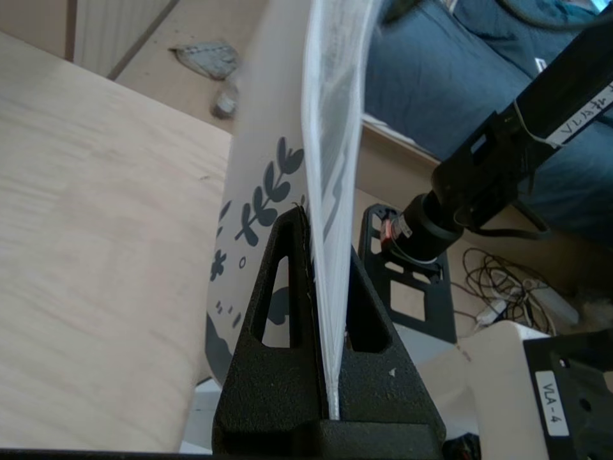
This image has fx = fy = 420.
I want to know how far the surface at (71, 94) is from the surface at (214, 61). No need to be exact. roughly 151 cm
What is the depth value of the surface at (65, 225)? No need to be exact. roughly 26 cm
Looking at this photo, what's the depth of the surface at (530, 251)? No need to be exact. roughly 183 cm
